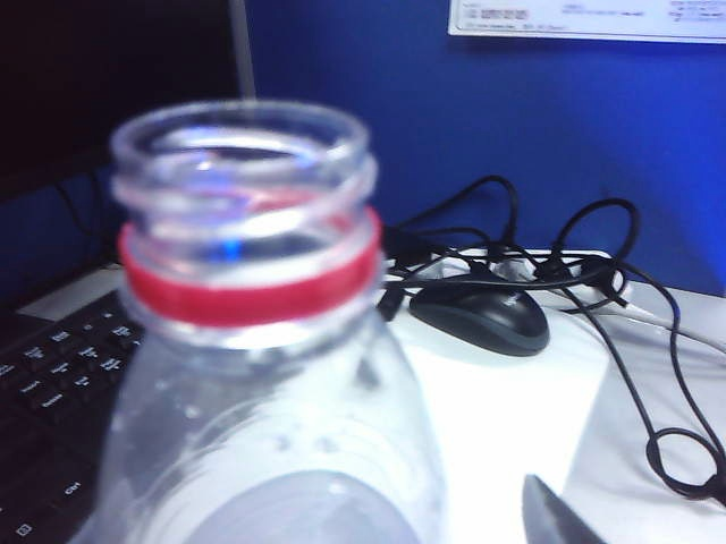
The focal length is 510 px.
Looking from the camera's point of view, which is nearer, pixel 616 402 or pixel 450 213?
pixel 616 402

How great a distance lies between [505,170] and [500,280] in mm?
233

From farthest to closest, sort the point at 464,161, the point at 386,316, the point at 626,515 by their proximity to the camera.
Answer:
the point at 464,161 → the point at 386,316 → the point at 626,515

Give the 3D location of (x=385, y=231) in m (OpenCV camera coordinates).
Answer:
(0.013, -0.044, 0.540)

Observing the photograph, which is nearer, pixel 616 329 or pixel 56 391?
pixel 56 391

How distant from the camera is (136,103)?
0.355 metres

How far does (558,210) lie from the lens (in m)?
0.564

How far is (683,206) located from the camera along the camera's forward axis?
50.8 cm

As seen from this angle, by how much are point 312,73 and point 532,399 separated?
1.562 feet

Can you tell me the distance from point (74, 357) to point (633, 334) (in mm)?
403

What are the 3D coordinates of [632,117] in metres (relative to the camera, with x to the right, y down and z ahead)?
(0.248, -0.150, 0.495)

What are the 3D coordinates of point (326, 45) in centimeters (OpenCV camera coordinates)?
(-5.5, -26.8, 60.8)

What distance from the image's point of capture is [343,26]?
0.589 metres

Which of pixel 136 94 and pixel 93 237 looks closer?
pixel 136 94

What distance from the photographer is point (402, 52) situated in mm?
570

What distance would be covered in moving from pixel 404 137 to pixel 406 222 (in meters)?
0.108

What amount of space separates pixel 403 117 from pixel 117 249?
343 mm

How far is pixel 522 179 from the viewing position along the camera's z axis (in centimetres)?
56.8

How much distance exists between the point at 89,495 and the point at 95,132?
0.218 meters

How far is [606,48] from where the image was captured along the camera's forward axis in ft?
1.575

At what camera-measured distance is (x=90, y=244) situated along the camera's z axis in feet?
1.672

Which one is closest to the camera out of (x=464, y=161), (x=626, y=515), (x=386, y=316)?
(x=626, y=515)

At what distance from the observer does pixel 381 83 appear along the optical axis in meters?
0.597
